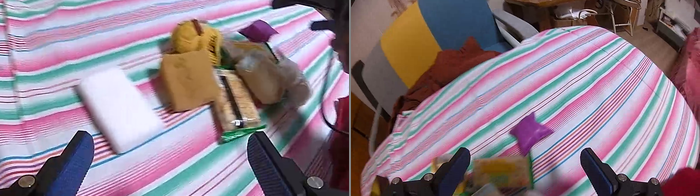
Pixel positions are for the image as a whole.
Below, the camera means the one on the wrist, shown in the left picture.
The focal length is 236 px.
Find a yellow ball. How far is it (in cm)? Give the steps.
Pixel: (194, 34)
Opposite edges: (171, 33), (220, 47)
Size in pixels = sqrt((220 - 171)**2 + (47 - 33)**2) = 51 px
True size ~ 7.2 cm
Depth = focal length * true size / size in pixels = 236 * 7.2 / 51 = 33.3 cm
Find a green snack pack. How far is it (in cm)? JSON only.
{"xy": [236, 106], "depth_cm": 27.9}
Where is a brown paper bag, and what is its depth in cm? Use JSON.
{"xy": [190, 79], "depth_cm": 28.2}
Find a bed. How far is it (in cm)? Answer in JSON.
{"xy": [136, 0], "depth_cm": 42.2}
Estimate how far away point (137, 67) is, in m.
0.313
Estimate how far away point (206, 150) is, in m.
0.248
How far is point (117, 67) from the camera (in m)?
0.281
